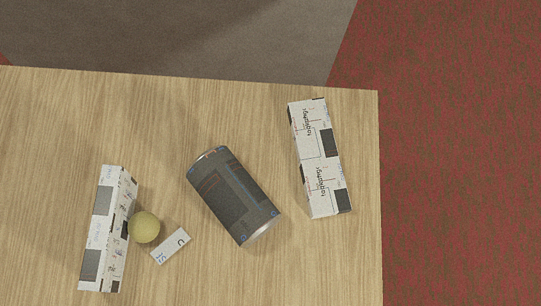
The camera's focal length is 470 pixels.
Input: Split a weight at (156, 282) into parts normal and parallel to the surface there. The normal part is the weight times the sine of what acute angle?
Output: roughly 90 degrees
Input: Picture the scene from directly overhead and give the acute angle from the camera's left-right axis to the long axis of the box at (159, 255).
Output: roughly 42 degrees
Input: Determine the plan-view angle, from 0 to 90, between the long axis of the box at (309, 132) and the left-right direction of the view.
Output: roughly 79 degrees
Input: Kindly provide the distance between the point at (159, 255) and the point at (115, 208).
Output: roughly 9.5 cm
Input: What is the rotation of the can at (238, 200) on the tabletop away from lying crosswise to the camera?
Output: roughly 51 degrees
